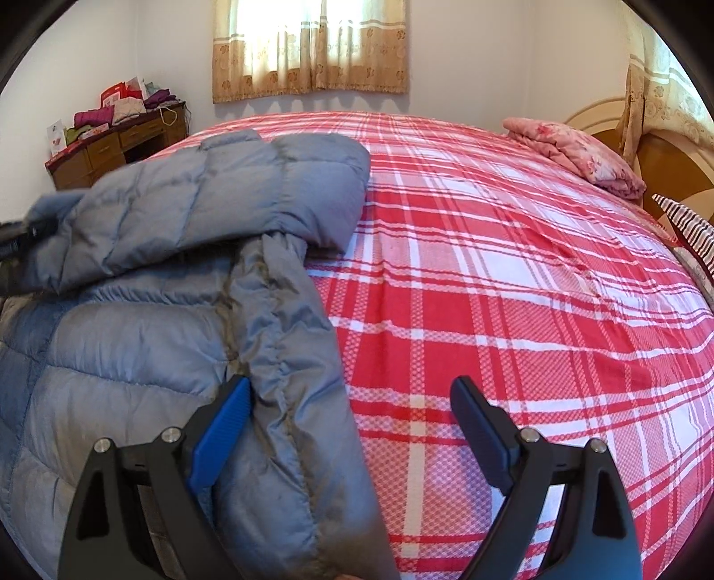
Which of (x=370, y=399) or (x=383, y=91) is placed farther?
(x=383, y=91)

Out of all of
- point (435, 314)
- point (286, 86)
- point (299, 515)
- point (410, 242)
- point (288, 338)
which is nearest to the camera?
point (299, 515)

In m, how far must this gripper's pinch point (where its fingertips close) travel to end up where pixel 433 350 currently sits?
0.05

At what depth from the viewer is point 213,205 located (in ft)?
0.53

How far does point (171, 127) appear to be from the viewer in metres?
1.47

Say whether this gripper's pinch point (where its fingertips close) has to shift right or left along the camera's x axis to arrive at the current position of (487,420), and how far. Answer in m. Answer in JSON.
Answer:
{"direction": "right", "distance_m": 0.045}

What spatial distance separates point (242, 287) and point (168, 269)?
0.08 metres

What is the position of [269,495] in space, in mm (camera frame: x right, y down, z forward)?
(-28, 67, 77)

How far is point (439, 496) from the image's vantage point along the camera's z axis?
85 millimetres

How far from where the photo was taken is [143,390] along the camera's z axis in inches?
4.07

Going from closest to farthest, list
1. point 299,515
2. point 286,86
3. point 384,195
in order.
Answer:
1. point 299,515
2. point 384,195
3. point 286,86

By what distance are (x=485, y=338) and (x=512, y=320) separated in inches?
1.22

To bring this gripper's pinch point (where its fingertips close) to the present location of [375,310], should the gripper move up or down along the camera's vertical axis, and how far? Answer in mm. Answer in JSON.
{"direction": "up", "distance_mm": 33}

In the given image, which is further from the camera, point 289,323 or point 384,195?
point 384,195

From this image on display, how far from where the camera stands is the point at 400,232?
226 mm

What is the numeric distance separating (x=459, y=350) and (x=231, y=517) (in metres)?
0.13

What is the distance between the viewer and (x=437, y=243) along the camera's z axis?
217 millimetres

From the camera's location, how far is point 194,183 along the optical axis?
176 millimetres

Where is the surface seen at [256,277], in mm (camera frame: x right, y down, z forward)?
(-48, -14, 136)

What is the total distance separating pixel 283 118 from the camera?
852mm

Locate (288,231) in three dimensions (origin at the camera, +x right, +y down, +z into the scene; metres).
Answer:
(-0.037, -0.046, 0.163)

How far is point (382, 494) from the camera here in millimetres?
88

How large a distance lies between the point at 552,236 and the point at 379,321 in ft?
0.82

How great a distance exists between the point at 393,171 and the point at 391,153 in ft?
0.36

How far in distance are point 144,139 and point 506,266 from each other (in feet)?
7.24

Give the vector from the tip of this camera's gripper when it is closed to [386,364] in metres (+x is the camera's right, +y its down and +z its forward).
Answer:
(0.018, -0.007, 0.003)
